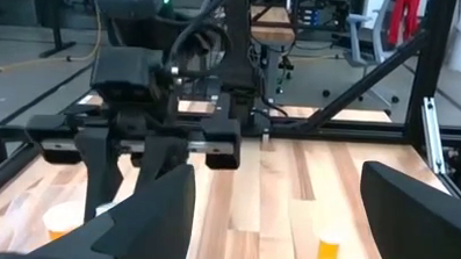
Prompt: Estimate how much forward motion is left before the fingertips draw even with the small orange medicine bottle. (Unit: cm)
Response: Around 25.7 centimetres forward.

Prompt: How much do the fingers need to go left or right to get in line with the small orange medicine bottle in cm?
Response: Something like 8.9 centimetres right.

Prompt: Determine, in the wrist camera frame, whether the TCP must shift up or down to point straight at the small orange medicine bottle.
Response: Shift down, then it points at the small orange medicine bottle.

